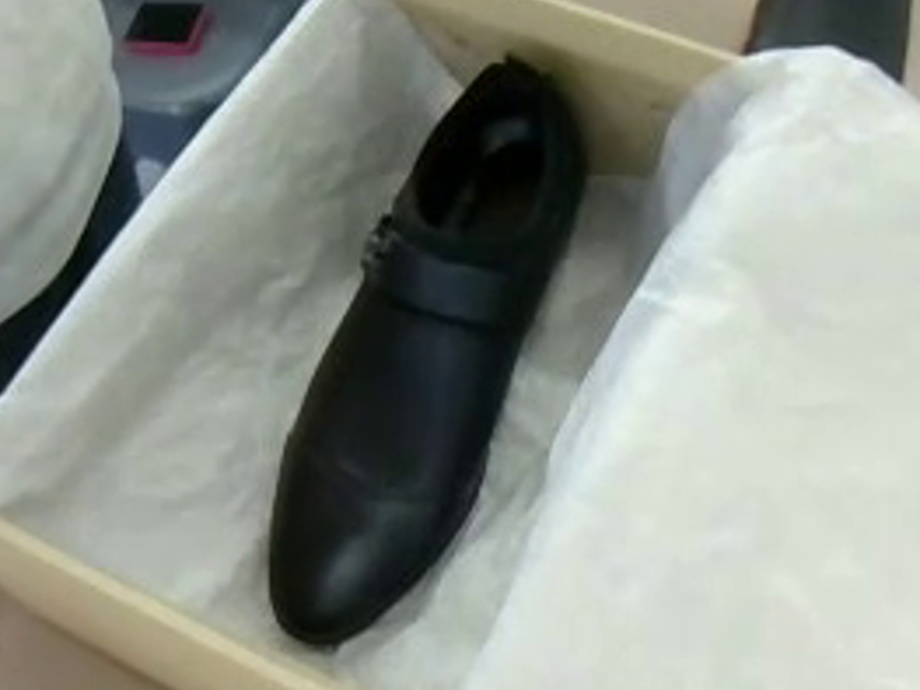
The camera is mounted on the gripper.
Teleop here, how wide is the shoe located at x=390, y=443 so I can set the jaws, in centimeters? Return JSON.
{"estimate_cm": 7.4}
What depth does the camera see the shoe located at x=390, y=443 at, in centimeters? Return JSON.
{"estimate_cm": 51.8}
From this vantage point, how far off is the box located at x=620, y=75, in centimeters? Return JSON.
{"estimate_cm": 56.4}
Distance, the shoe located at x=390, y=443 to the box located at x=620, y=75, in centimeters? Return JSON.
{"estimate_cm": 20.7}
